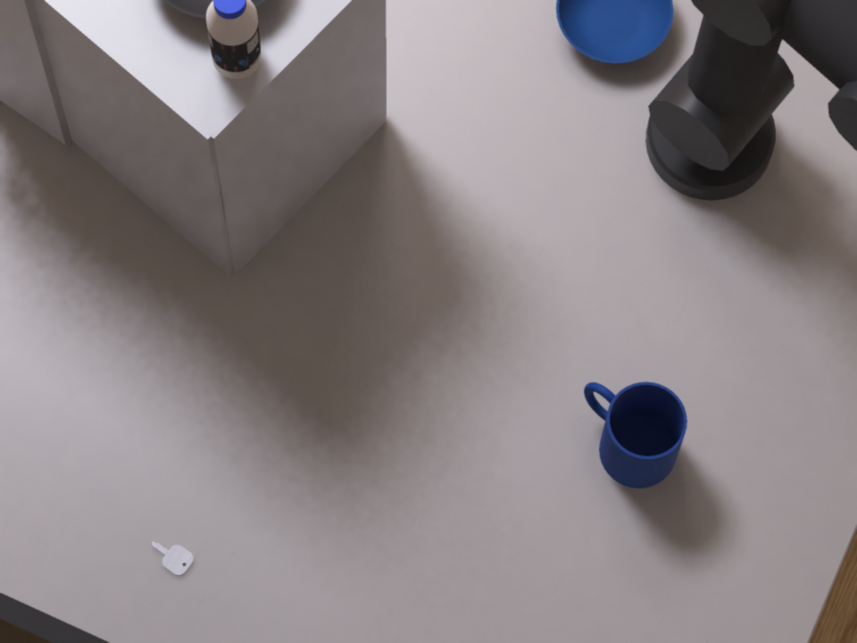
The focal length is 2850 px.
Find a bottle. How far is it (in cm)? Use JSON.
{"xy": [234, 37], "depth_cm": 261.6}
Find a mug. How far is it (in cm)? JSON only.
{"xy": [639, 431], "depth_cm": 298.9}
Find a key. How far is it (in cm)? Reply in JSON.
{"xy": [175, 558], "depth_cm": 294.0}
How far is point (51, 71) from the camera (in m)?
2.917
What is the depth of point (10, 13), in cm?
280.7
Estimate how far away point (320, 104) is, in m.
2.877
